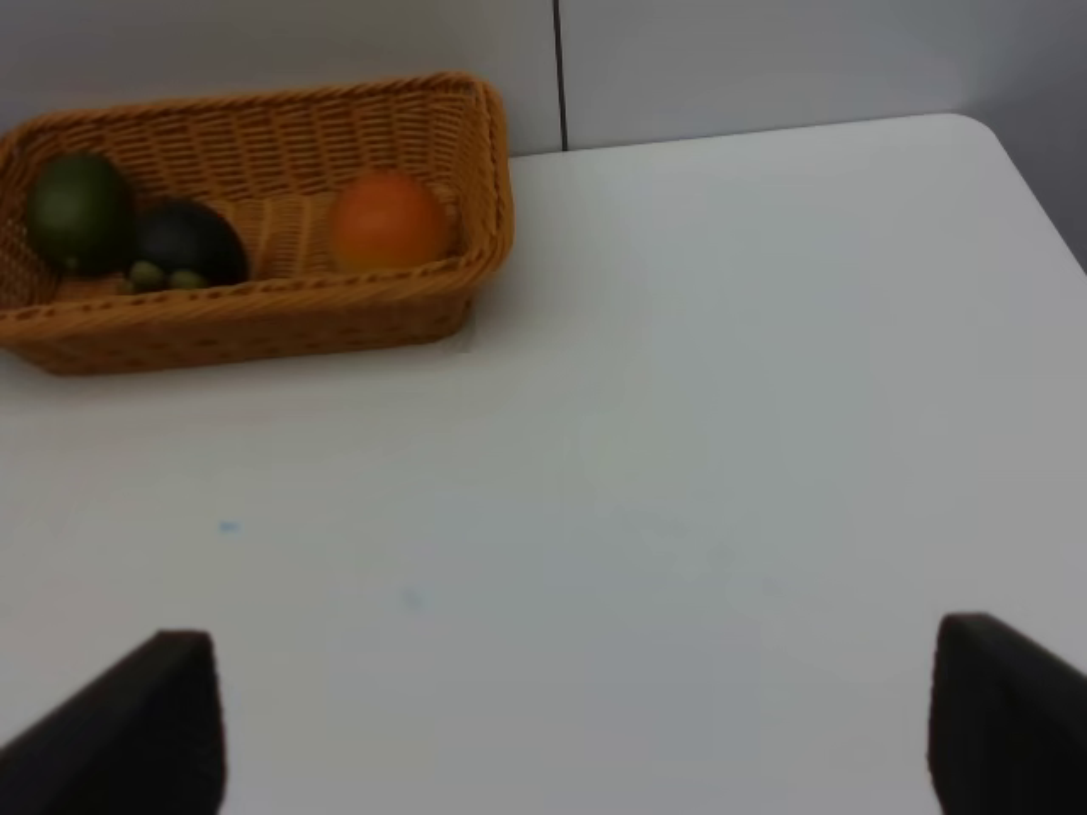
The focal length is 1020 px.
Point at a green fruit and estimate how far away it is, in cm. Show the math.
Pixel: (80, 204)
Opposite edges: (79, 153), (79, 272)
Apparent span = 272 - 153 = 119 px
Physical span ≈ 6.8 cm
Depth = focal length × physical span / apparent span = 1020 × 6.8 / 119 = 58.3 cm
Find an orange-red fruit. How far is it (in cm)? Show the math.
Pixel: (391, 224)
Opposite edges: (330, 224), (445, 214)
Apparent span = √((445 - 330)² + (224 - 214)²) = 115 px
Physical span ≈ 6.3 cm
Depth = focal length × physical span / apparent span = 1020 × 6.3 / 115 = 55.9 cm
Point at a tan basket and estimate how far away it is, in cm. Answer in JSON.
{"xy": [265, 157], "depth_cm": 62.9}
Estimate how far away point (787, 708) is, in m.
0.394
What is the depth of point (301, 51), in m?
0.615
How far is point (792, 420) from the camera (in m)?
0.499
